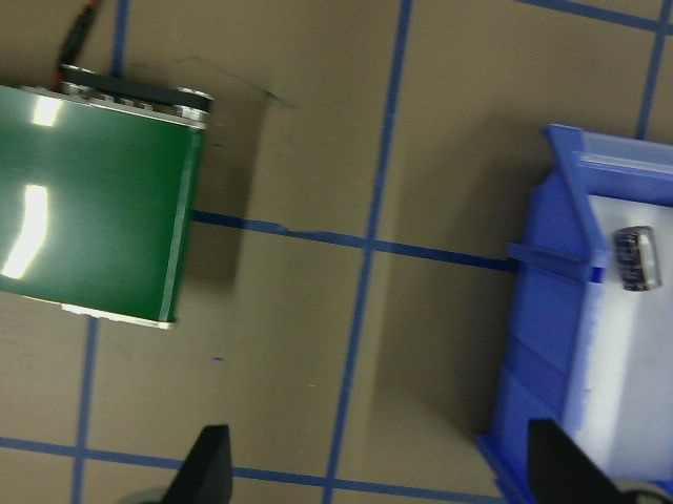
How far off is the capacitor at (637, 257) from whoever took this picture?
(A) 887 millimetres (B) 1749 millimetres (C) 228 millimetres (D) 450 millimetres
(D) 450 millimetres

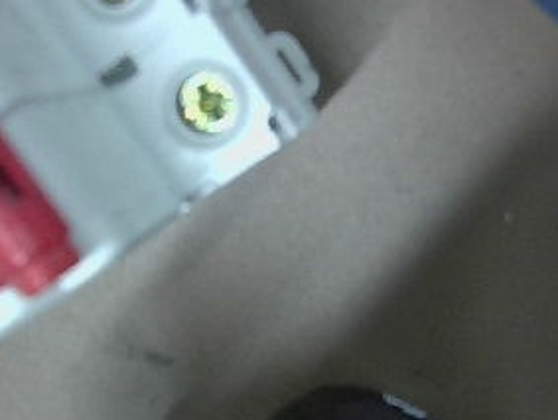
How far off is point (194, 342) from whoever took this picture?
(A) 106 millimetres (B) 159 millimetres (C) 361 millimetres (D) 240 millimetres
(B) 159 millimetres

